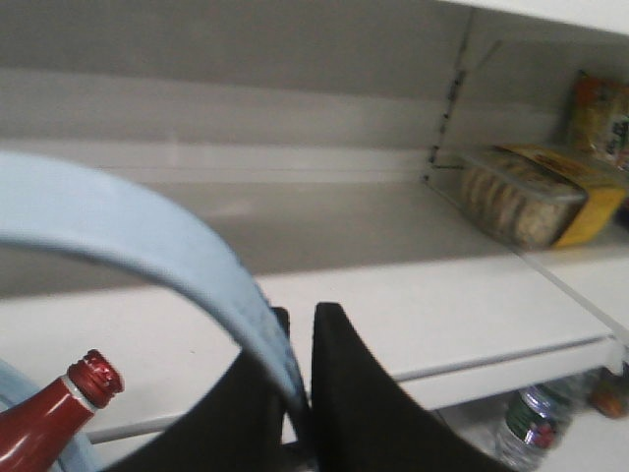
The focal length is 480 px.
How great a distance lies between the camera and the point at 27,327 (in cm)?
35.3

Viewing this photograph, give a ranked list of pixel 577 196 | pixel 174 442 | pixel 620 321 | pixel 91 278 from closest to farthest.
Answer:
1. pixel 174 442
2. pixel 91 278
3. pixel 620 321
4. pixel 577 196

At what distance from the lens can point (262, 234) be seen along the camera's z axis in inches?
20.91

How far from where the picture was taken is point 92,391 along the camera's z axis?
0.741 ft

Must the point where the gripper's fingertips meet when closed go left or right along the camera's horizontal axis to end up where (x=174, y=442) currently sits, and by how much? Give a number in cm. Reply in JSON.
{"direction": "left", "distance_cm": 1.7}

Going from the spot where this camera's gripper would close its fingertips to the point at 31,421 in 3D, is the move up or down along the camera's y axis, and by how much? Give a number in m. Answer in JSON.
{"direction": "down", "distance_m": 0.062}

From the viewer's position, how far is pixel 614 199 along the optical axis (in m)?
0.61

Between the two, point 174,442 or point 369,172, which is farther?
point 369,172

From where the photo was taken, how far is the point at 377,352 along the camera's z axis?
41.1 centimetres

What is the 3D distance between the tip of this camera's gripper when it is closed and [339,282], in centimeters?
36.9

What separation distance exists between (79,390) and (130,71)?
40.4 centimetres

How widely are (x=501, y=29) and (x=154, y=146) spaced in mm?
477

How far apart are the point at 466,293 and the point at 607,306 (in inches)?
6.76

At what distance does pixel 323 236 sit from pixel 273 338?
1.519 feet

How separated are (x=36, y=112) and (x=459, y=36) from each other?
0.53 m

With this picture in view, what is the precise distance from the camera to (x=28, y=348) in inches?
13.31

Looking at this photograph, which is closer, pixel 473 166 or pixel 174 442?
pixel 174 442

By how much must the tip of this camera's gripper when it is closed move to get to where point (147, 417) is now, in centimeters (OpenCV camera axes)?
(-10.2, 10.3, 19.7)

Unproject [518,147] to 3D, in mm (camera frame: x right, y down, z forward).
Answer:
(300, -93, 682)

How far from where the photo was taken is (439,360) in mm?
419

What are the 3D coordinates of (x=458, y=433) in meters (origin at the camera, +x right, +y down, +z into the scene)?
(0.192, 0.274, 0.608)

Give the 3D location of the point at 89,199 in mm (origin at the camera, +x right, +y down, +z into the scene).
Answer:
(-35, -2, 79)

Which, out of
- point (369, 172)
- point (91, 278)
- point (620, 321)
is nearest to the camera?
point (91, 278)

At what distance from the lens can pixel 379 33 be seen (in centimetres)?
62.0

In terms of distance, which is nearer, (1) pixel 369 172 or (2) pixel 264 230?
(2) pixel 264 230

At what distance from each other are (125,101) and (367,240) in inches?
12.54

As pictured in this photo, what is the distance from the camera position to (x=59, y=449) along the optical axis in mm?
223
